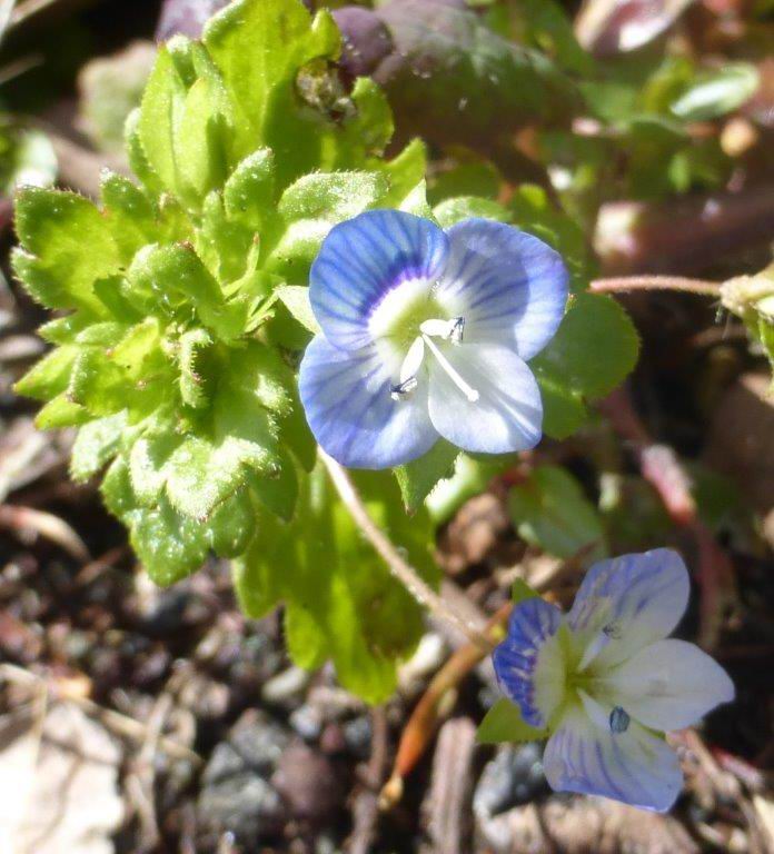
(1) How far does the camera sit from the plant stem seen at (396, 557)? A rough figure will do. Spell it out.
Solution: seven centimetres
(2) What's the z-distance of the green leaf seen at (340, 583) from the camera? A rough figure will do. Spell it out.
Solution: seven centimetres
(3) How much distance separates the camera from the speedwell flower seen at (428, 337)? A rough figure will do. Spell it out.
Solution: six centimetres
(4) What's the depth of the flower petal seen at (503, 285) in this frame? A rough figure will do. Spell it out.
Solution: six centimetres
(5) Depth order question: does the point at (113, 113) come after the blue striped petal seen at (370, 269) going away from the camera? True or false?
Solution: true
